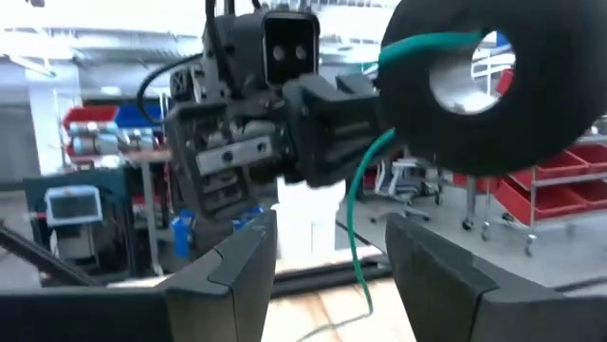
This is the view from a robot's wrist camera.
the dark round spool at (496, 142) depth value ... 9 centimeters.
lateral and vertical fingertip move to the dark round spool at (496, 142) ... Right 5 centimeters, up 3 centimeters.
